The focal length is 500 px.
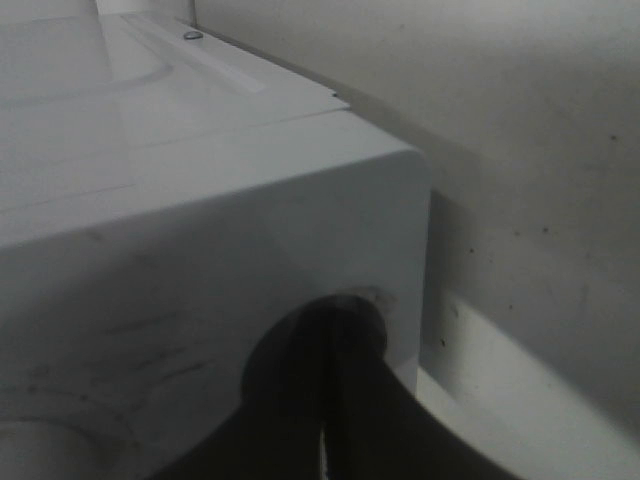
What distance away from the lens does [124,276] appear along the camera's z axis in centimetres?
8.1

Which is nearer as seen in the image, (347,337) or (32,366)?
(32,366)

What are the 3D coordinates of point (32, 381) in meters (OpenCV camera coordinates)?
(-0.046, 0.025, 0.080)

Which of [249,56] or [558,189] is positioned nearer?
[558,189]

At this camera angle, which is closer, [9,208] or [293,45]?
[9,208]

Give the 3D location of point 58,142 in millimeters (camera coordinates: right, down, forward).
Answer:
(-55, -16, 106)

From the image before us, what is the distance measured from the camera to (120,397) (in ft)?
0.291

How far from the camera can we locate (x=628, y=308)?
9.0cm

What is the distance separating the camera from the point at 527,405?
12.1 cm

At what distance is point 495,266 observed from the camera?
0.391 feet

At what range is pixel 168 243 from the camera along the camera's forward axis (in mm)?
82

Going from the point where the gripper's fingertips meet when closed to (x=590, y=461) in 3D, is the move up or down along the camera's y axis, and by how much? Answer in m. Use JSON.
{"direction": "down", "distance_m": 0.020}

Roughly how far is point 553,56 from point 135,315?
0.086m

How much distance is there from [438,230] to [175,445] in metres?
0.082

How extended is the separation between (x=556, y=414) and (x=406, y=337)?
0.036m

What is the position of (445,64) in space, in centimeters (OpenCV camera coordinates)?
(2.9, -3.7, 11.7)

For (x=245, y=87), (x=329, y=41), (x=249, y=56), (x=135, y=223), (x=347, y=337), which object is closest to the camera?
(x=135, y=223)

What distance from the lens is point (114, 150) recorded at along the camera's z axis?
0.102 meters

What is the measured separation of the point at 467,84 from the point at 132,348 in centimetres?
8.8

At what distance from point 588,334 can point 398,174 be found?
49mm

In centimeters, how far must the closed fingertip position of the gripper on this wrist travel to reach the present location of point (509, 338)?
4.5

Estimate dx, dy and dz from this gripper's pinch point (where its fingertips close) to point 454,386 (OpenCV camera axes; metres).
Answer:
(0.039, 0.017, 0.027)

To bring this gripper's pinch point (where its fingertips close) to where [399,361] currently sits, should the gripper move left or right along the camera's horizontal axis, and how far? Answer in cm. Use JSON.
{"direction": "right", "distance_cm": 1.9}

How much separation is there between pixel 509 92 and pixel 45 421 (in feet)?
0.341

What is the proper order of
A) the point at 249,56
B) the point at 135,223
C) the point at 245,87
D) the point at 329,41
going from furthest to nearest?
the point at 249,56 > the point at 329,41 > the point at 245,87 > the point at 135,223

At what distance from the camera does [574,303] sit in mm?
101

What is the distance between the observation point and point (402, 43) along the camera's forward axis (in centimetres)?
13.0
